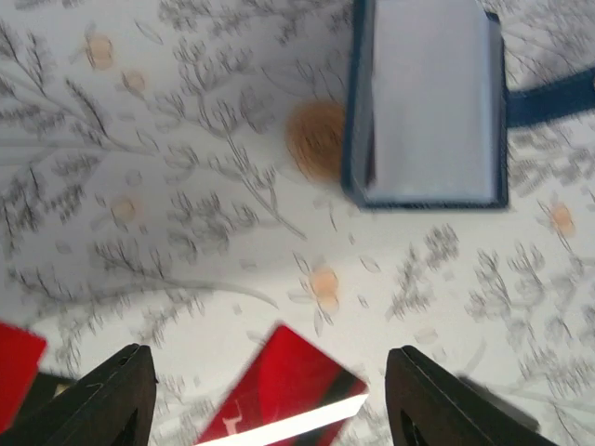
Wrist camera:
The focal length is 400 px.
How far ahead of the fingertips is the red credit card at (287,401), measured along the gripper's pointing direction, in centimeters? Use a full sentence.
The forward distance from the fingertips along the gripper's axis to the red credit card at (287,401) is 5.6cm.
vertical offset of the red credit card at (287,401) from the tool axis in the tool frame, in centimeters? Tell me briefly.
It's 7.6cm down in the gripper's frame.
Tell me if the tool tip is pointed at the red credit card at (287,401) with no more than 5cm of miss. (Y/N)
N
